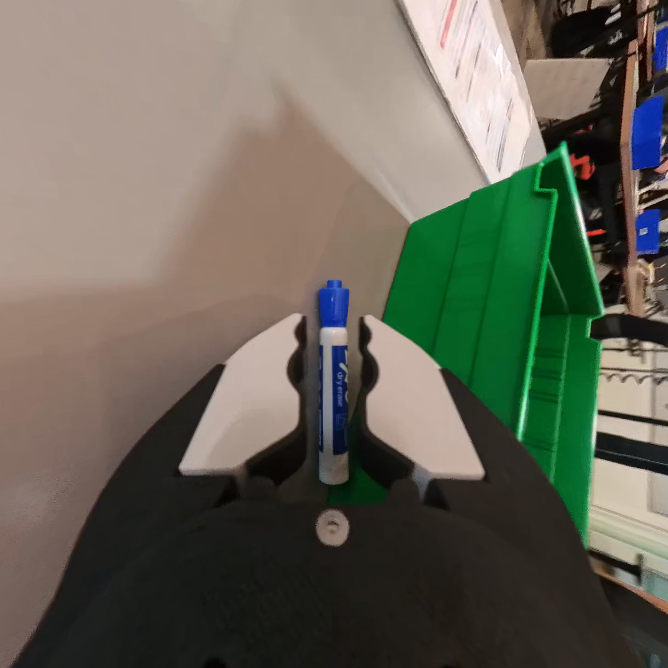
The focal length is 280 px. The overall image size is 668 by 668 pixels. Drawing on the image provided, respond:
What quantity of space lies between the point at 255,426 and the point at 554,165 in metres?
0.205

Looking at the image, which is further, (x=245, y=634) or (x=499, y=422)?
(x=499, y=422)

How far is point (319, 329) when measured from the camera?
17.6 centimetres

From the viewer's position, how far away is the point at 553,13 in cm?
309.2

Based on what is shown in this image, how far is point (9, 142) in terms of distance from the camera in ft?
0.298

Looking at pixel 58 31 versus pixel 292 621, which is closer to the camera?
pixel 292 621

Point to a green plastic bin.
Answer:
(488,307)

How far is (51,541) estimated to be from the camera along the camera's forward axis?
99mm

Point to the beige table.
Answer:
(144,181)

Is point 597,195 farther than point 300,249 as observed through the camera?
Yes

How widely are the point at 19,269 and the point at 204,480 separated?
98mm

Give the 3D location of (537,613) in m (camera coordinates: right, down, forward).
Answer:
(0.030, 0.041, 0.041)

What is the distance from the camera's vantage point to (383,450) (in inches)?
2.73

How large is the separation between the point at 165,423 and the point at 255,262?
0.096 metres

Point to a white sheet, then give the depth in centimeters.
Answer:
[480,83], 31.9 centimeters

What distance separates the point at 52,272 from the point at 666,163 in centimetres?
294.7

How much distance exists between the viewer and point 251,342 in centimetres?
10.6

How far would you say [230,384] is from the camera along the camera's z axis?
3.42 inches

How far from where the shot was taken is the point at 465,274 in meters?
0.169

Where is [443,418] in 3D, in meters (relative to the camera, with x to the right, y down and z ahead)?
(0.030, 0.023, 0.077)
